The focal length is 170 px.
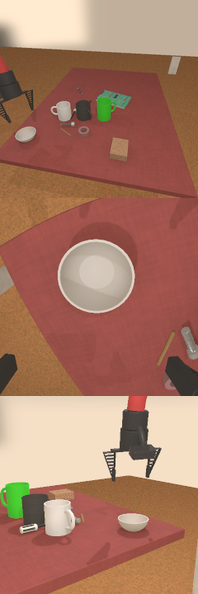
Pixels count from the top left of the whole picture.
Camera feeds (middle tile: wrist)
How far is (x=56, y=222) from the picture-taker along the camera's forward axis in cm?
19.7

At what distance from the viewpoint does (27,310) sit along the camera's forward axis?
1246 millimetres

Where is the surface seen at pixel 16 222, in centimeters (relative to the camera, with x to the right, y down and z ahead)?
(-56.7, -53.4, 97.9)

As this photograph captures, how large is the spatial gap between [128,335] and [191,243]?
0.566 feet

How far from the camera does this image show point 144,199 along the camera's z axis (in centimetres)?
18.3

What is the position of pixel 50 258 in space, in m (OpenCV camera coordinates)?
(-0.066, -0.053, 0.216)

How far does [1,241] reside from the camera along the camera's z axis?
1.027 meters

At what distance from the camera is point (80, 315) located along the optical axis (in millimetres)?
249

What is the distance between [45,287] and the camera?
0.233 metres

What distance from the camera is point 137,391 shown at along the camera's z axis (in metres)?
0.323

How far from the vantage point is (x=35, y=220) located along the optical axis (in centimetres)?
97.8
